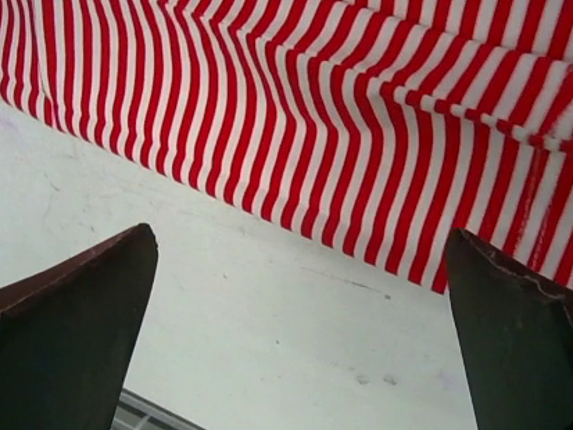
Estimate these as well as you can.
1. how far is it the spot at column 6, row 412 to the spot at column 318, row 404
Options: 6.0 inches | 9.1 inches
9.1 inches
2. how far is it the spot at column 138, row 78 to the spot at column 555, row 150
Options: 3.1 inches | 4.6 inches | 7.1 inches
7.1 inches
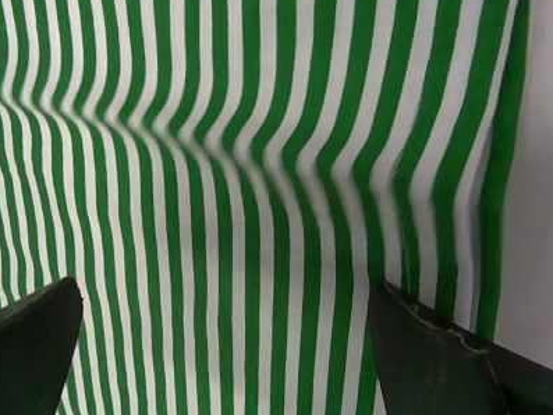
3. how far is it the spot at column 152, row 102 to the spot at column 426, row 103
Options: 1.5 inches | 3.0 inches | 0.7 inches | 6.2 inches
3.0 inches
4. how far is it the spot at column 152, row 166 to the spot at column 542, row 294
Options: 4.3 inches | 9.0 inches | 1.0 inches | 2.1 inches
4.3 inches
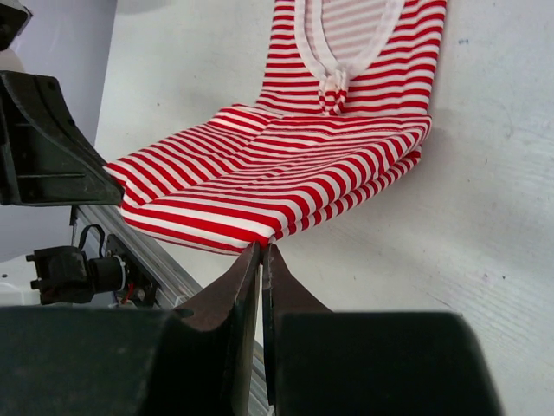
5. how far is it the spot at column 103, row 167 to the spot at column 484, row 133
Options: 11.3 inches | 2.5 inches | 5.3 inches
11.3 inches
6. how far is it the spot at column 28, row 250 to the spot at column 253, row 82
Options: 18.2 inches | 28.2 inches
28.2 inches
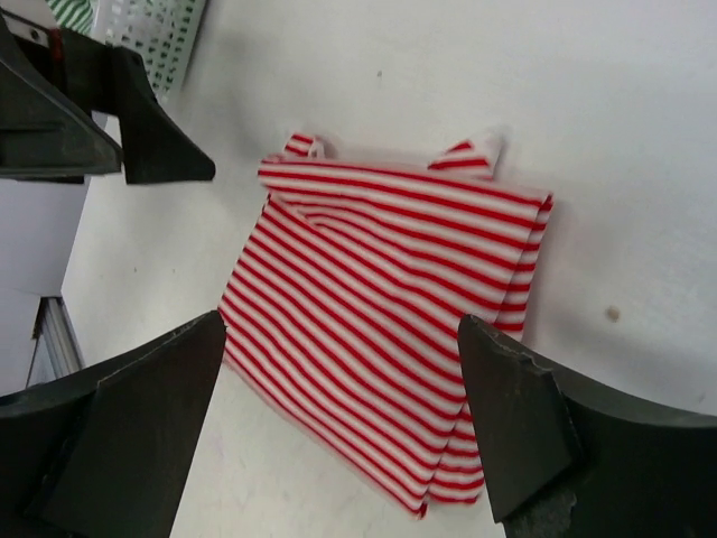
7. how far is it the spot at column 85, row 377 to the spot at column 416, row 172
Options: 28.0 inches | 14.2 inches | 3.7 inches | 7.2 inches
7.2 inches
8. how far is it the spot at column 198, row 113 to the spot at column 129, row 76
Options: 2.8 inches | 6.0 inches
6.0 inches
